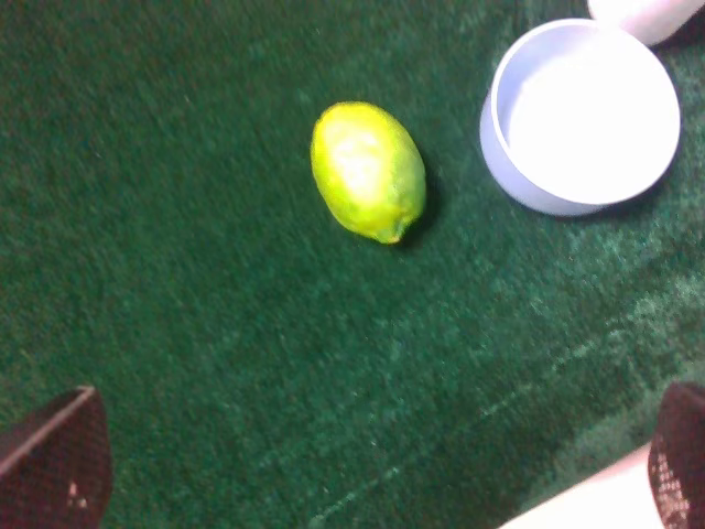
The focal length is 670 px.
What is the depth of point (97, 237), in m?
0.407
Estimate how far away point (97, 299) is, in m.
0.401
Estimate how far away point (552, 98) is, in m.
0.441
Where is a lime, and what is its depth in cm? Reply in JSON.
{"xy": [366, 159], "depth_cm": 36.8}
